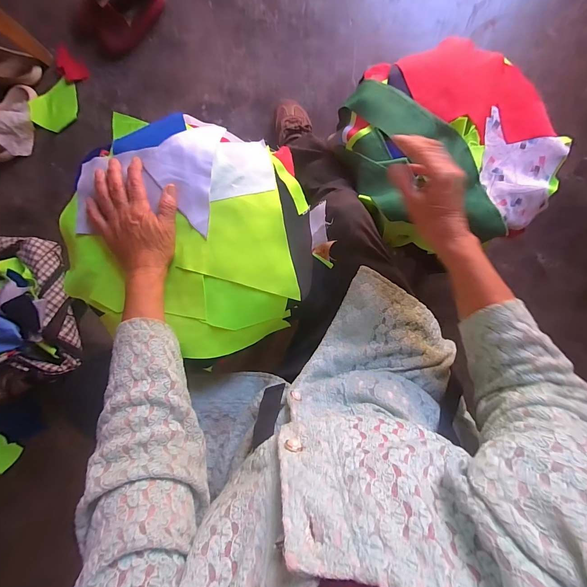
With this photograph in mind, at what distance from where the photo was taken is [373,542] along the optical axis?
0.201 meters

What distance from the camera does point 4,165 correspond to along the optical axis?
2.718ft

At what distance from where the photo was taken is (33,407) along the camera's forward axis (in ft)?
3.110

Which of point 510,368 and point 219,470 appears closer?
point 510,368

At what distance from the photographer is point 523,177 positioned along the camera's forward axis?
0.513m

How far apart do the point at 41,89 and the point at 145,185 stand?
0.778 meters

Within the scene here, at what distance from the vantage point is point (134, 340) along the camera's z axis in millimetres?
345

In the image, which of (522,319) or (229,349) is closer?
(522,319)

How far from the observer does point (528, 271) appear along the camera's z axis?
2.767 ft

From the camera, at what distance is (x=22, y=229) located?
859 millimetres

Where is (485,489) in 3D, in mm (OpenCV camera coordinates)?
(123, 125, 208)

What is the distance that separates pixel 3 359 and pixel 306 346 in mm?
837

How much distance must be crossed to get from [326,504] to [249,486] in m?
0.090

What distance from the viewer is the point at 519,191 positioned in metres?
0.502

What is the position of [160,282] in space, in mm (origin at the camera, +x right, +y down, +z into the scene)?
(-171, -14, 393)

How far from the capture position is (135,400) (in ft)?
1.048

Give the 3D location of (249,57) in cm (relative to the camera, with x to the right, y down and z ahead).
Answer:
(-12.0, -64.3, 82.9)

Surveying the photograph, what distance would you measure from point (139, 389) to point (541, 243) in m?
1.032

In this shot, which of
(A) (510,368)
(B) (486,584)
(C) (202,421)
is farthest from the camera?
(C) (202,421)

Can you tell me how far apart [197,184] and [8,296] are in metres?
0.736

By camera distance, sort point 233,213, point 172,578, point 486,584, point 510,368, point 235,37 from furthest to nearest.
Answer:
point 235,37 > point 233,213 > point 510,368 > point 172,578 > point 486,584

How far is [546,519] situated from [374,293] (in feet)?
0.986

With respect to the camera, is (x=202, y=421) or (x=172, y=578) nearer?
(x=172, y=578)
